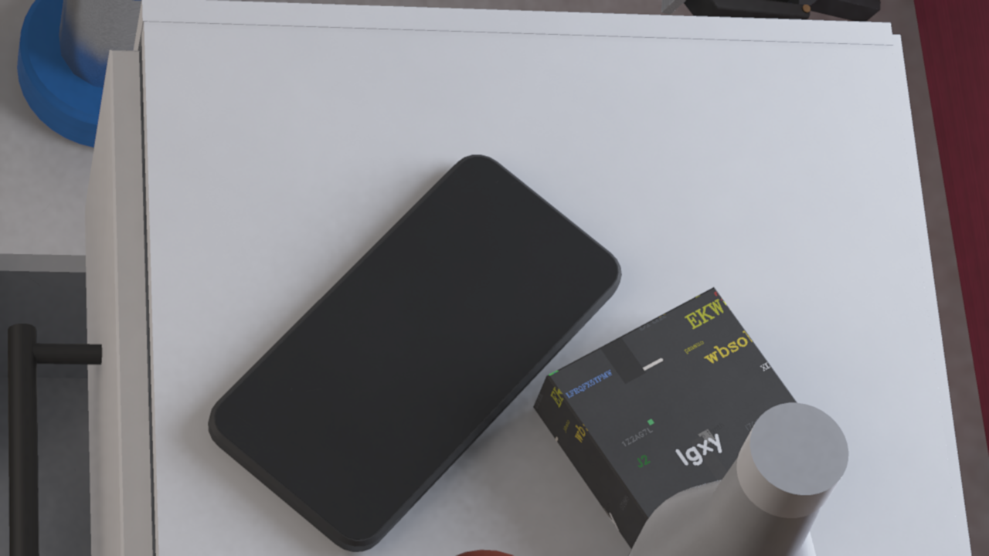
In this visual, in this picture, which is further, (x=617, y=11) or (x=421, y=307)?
(x=617, y=11)

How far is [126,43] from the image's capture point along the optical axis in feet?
6.89

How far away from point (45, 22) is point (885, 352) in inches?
35.88

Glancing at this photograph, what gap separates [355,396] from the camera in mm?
1310

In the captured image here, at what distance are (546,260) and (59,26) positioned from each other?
0.87m

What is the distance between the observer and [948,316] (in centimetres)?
221.4

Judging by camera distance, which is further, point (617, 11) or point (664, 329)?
point (617, 11)

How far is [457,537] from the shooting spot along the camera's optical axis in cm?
130.0

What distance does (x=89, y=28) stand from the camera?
6.873ft

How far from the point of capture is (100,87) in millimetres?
2145

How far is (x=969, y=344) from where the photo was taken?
2208 millimetres

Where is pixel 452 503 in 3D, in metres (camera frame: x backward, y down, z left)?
(-1.306, 0.081, 0.015)

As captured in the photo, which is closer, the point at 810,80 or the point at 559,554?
the point at 559,554

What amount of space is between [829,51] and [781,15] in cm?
57.3

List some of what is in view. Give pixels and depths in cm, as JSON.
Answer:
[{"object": "phone", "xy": [414, 352], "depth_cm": 132.2}]

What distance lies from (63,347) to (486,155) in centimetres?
17.7

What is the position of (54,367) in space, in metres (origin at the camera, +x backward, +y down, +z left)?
(-1.601, 0.039, 0.193)

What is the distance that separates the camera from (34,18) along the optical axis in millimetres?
2159
